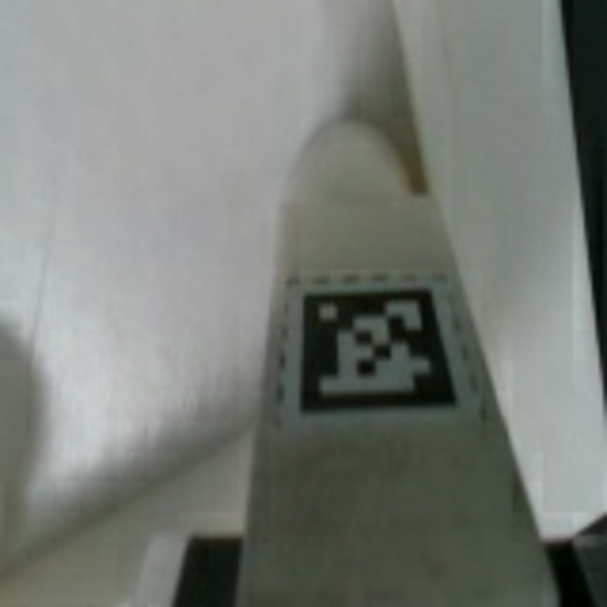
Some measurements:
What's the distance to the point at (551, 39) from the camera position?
Estimated at 108 mm.

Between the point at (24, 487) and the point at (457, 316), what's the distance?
128 mm

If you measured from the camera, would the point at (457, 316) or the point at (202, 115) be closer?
The point at (457, 316), by the look of it.

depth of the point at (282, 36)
The point at (282, 36) sits about 135 mm away.

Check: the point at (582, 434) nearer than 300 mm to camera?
Yep

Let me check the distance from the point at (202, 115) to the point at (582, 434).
Best guess: 94 mm.

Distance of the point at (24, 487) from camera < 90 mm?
Nope

